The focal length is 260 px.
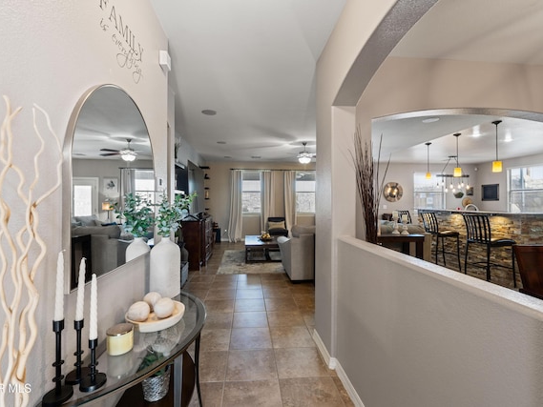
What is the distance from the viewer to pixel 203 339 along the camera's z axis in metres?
2.60

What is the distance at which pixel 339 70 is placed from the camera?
6.39 ft

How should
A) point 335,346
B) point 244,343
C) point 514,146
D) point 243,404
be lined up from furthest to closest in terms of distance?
point 514,146 > point 244,343 > point 335,346 > point 243,404

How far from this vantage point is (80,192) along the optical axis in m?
1.02

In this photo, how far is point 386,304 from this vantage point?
1.41 meters

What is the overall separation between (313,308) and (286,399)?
1551 millimetres

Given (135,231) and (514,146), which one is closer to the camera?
(135,231)

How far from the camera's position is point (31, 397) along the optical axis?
79cm

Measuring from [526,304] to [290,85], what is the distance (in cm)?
290

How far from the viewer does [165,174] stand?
214 cm

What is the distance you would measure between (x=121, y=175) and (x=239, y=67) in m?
1.85

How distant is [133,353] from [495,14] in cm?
304

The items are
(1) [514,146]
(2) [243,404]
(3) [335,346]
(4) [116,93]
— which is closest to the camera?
(4) [116,93]

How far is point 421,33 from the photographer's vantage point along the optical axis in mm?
2138

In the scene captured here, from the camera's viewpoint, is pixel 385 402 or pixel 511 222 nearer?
pixel 385 402

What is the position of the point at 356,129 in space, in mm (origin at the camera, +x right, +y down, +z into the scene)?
(774, -680, 2395)

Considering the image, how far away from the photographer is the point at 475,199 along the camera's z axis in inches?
365

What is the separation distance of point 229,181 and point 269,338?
6.52 m

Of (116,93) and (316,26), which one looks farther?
(316,26)

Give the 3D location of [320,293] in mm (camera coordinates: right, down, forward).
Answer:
(457, 845, 2470)

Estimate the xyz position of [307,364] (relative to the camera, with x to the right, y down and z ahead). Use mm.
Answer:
(304, 1357, 2205)

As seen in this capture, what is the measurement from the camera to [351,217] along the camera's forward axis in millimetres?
2154

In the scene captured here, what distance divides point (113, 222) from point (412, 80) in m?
2.78
